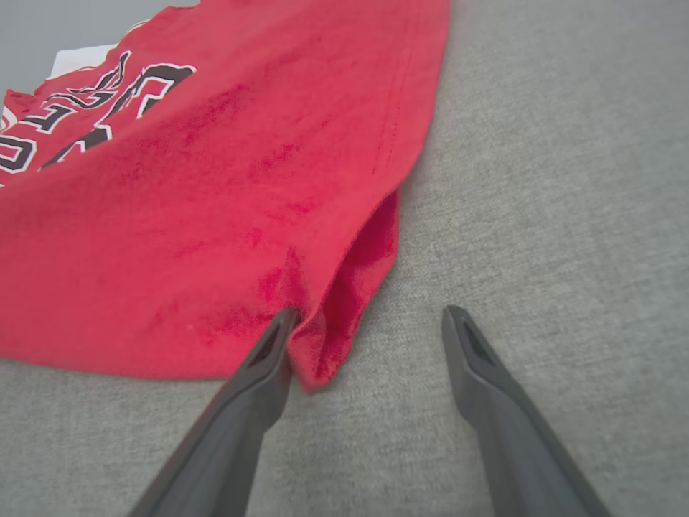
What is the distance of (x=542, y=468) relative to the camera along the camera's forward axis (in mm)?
56

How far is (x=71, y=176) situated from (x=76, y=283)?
48mm

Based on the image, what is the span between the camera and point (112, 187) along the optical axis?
0.536ft

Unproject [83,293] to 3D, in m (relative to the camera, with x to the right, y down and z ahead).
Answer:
(-0.104, 0.014, 0.145)

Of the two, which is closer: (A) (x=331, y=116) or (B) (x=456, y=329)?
(B) (x=456, y=329)

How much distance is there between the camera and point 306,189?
151 millimetres

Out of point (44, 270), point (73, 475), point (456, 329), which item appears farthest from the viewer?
point (44, 270)

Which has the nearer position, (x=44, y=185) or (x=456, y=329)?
(x=456, y=329)

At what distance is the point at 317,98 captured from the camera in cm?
16.8

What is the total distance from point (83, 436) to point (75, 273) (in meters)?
0.067

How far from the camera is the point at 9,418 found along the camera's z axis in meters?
0.136

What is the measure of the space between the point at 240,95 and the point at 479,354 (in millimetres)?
153

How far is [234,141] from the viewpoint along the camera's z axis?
16.5 cm

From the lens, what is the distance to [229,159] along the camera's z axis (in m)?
0.163

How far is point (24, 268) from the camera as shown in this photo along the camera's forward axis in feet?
0.522

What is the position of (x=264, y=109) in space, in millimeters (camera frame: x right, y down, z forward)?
(-36, -68, 169)

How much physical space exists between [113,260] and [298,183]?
0.271 ft

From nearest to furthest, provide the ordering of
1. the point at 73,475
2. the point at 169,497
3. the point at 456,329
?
the point at 169,497 → the point at 456,329 → the point at 73,475

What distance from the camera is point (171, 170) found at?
163 millimetres

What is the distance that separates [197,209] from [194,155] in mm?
25

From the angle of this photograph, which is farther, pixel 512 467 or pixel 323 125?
pixel 323 125

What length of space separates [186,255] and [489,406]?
12.5cm

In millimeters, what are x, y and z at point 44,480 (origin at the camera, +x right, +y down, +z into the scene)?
(-104, 76, 118)
